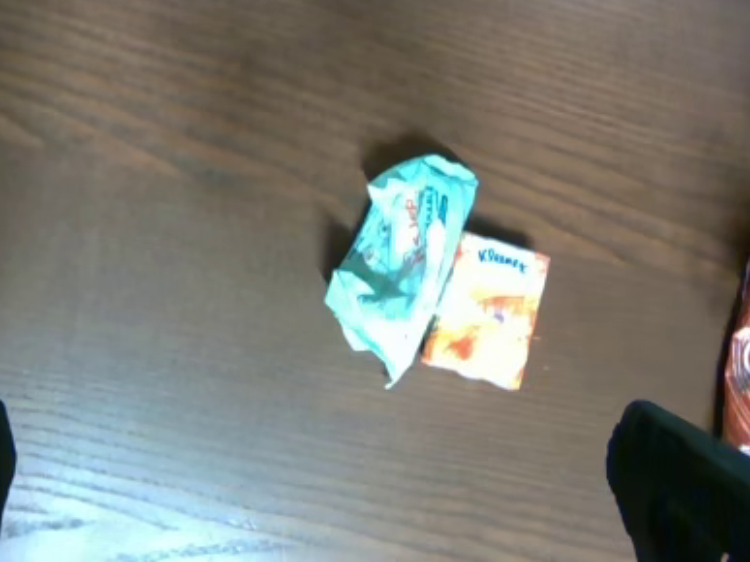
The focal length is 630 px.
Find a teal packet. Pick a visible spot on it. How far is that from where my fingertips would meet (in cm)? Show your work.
Where the fingertips would meet: pixel (301, 438), depth ≈ 9.5 cm
Teal packet: pixel (390, 278), depth ≈ 31.6 cm
Ahead = object depth - fingertip depth = 31.6 - 9.5 = 22.1 cm
Right of the fingertips ≈ 4.2 cm
Down from the fingertips ≈ -0.2 cm
Distance = √(ahead² + right² + down²) = √(22.1² + 4.2² + (-0.2)²) = 22.5 cm
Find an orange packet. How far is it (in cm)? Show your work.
Location: (477, 347)
Edge pixels: (469, 378), (508, 244)
Span in the image = √((508 - 469)² + (378 - 244)²) = 140 px
Real span ≈ 7.4 cm
Distance from the camera = focal length × real span / span in the image = 630 × 7.4 / 140 = 33.3 cm
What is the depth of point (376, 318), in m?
0.307
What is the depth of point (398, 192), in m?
0.323
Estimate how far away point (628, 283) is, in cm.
38.0
